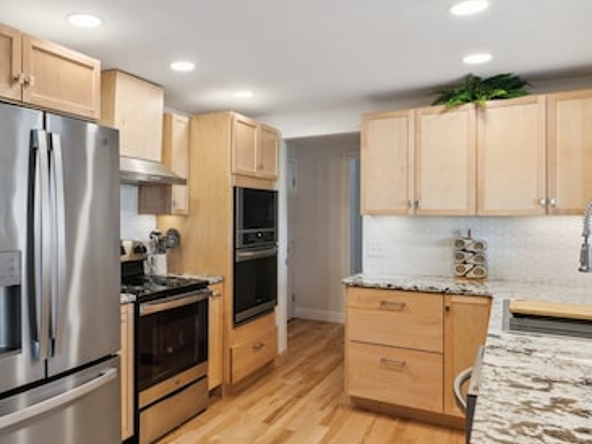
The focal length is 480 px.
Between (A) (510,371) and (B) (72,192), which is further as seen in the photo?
(B) (72,192)

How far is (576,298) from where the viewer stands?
120 inches

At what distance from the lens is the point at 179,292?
299 centimetres

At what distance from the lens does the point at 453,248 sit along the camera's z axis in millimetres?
4001

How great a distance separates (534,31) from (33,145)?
8.38 feet

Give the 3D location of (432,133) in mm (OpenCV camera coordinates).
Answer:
(955, -650, 3711)

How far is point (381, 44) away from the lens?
9.06 ft

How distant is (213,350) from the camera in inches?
137

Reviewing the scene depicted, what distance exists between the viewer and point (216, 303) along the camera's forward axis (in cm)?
350

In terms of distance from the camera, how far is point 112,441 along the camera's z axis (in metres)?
2.18

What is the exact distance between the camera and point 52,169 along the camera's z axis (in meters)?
1.77

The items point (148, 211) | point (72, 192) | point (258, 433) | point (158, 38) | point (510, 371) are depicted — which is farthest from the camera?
point (148, 211)

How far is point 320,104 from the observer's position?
4.18m

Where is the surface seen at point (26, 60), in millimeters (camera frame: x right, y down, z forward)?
(-1150, -693, 1859)

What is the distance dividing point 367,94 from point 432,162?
28.9 inches

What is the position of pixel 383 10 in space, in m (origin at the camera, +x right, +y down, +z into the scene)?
(0.39, -0.98, 2.29)

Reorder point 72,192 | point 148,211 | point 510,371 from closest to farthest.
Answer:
point 510,371 < point 72,192 < point 148,211

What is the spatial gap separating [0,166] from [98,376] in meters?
1.04

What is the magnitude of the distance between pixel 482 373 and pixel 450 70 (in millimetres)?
2400

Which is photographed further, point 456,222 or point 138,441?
point 456,222

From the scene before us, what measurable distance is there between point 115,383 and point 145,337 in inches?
20.3

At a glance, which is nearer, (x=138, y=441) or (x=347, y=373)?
(x=138, y=441)

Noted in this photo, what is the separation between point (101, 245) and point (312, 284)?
445 cm
